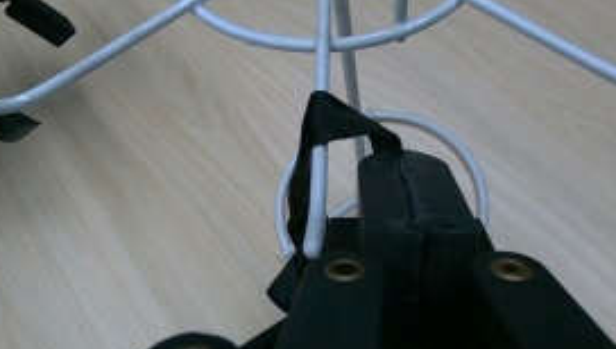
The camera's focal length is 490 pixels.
### Can you tell how far the surface at 272,173 is from the camera?
34.3 cm.

### Given 21 cm, is the surface at 7,282 nearer the camera than that? Answer yes or no.
no

### Where along the depth axis is the surface at 390,80, counting from the camera?
About 36.1 cm from the camera.

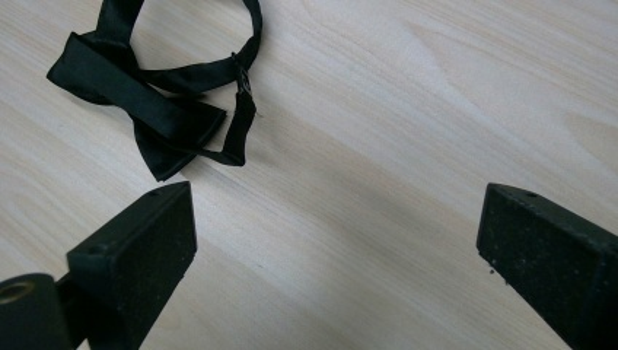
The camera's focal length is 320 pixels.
### Can you tell how far the surface at 400,130 is from the camera?
15.7 cm.

### Given 8.5 cm, is the surface at 401,161 nearer the camera than that? Answer yes or no.
no

### Where along the depth axis is the surface at 423,148, counting from the camera?
About 15.5 cm from the camera.

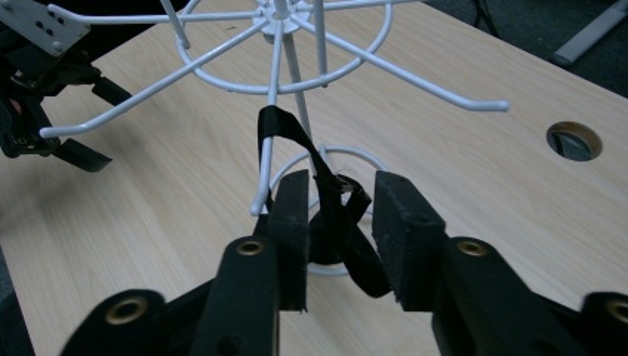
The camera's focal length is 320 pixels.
### Can you tell how far the surface at 194,246 is from the camera?
32.0 cm.

### Given 50 cm, is the surface at 203,157 nearer the camera than that? Answer yes or no.
yes

### Where along the depth axis is the surface at 148,147, counting from the camera?
About 39.0 cm from the camera.

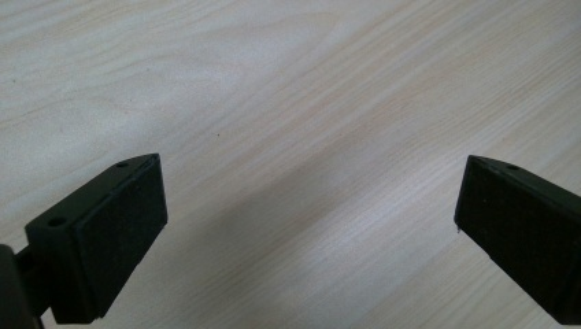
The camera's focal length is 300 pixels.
### Can you tell how far the surface at 40,91 is from the camera?
12.5 cm.

### Given 16 cm, is the surface at 117,177 nearer the camera than that? Answer yes or no.
yes

### Where along the depth axis is the surface at 203,95, counting from the camera?
About 13.8 cm from the camera.

